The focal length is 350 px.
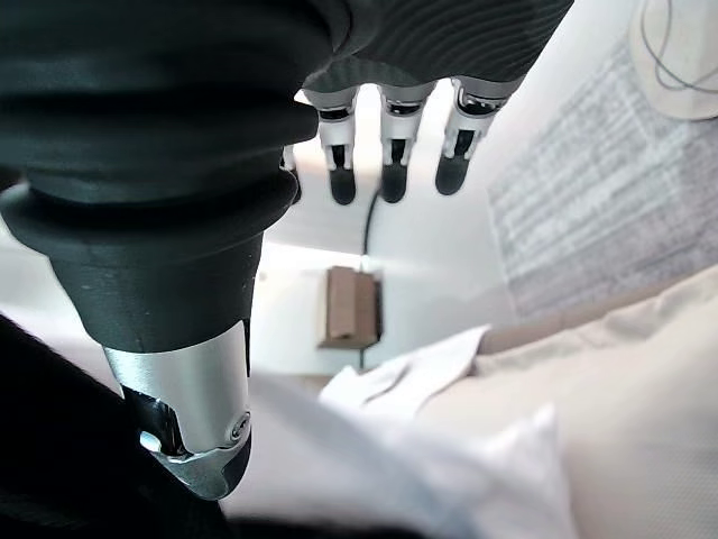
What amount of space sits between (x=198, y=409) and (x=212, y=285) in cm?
3.0

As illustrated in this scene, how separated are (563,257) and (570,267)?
0.114ft

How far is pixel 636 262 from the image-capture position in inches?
28.35

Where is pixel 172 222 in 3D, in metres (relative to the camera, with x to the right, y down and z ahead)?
(-0.025, -0.009, 0.051)

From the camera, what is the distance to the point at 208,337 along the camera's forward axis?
0.07 meters

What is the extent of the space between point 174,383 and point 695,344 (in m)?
0.46

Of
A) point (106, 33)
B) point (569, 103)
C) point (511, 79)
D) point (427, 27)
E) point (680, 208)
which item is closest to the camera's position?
point (106, 33)

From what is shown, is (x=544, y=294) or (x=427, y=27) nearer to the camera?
(x=427, y=27)

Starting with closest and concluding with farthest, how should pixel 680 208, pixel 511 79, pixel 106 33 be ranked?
1. pixel 106 33
2. pixel 511 79
3. pixel 680 208

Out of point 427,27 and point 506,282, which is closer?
point 427,27

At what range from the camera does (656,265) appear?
683 millimetres

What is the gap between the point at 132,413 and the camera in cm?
7.3

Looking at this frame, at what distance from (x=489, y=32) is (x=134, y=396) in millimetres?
115

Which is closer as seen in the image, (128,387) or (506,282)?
(128,387)

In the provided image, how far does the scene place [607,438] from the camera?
348 millimetres

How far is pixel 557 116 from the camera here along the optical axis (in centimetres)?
96.1

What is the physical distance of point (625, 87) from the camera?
777 mm

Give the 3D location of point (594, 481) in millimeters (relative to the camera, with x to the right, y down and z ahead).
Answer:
(244, 192, 344)

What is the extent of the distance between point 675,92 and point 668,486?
0.76 m

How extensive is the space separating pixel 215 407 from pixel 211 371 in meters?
0.01

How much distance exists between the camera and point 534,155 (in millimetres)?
1029

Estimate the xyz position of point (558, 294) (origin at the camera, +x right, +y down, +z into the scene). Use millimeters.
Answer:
(541, 23, 897)

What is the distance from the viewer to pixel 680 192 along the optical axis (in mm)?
654
